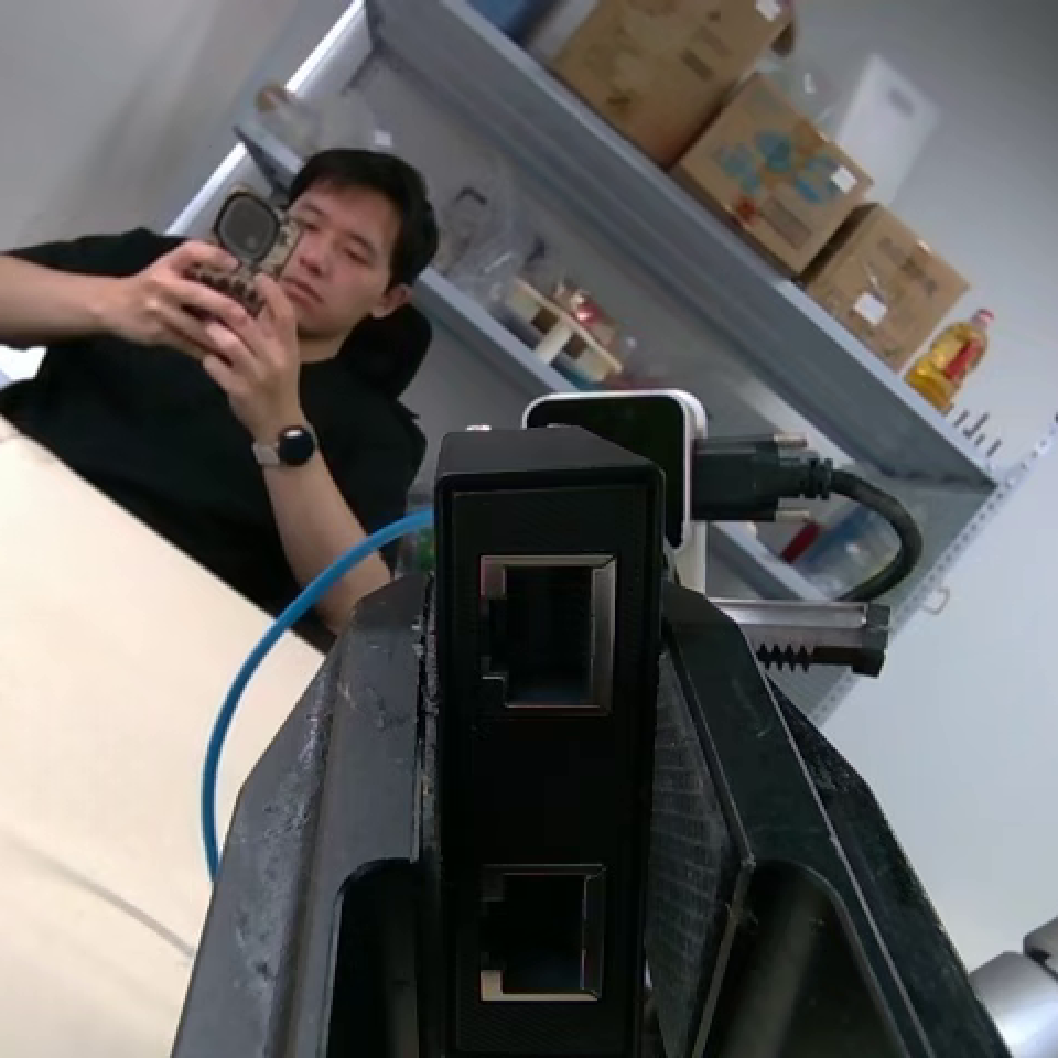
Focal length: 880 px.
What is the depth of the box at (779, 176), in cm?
153.3
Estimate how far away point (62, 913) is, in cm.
29.1
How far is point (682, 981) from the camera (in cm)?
6.7
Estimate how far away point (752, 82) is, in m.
1.437
